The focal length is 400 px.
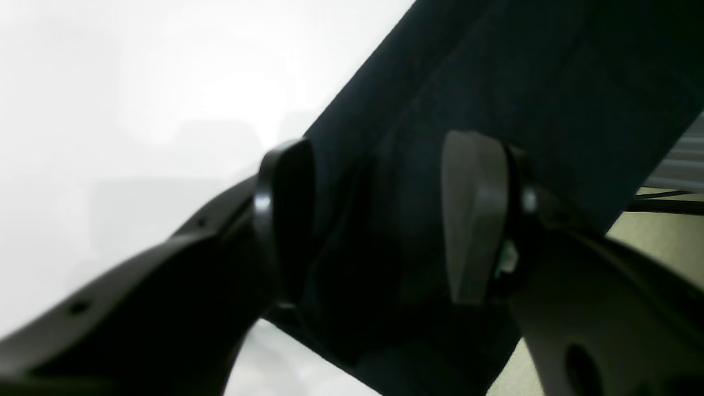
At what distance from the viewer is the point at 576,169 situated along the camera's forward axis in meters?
0.21

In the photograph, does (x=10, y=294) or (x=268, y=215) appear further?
(x=10, y=294)

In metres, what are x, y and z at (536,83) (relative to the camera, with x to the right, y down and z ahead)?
(0.097, -0.060, 0.199)

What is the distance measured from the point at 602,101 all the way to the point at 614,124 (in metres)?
0.02

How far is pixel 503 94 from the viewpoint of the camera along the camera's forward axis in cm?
19.7

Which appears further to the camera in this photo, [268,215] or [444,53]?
[444,53]

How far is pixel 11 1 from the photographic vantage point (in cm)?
15.1

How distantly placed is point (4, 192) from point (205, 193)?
0.07 metres

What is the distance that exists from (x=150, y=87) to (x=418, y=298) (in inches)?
5.98

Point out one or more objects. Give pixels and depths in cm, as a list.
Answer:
- white table (58,99): 16.0 cm
- T-shirt (556,47): 19.8 cm

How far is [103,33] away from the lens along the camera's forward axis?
0.526 ft

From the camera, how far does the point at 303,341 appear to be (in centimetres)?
19.4

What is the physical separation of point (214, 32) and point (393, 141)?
91mm

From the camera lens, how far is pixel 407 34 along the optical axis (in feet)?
0.61

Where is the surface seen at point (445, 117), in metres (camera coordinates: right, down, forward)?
(0.047, -0.040, 0.193)

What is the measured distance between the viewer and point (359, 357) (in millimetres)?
200

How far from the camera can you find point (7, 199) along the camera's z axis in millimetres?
162
